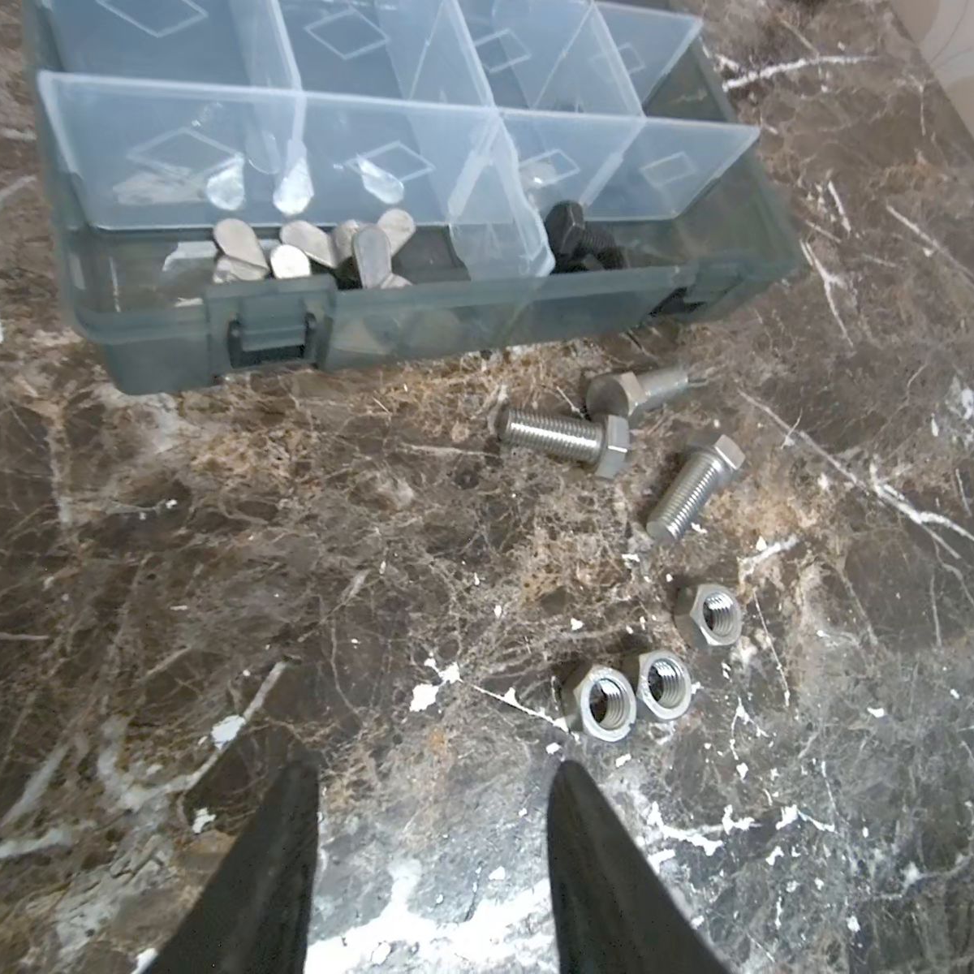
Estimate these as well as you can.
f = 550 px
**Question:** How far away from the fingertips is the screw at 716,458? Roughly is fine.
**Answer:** 8 in

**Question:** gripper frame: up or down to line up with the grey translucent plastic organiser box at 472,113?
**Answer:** up

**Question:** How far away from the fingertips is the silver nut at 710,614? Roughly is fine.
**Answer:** 7 in

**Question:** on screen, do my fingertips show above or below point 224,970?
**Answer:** above

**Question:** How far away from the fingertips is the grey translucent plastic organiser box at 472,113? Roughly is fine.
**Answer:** 8 in

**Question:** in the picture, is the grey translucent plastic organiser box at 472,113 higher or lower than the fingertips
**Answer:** higher

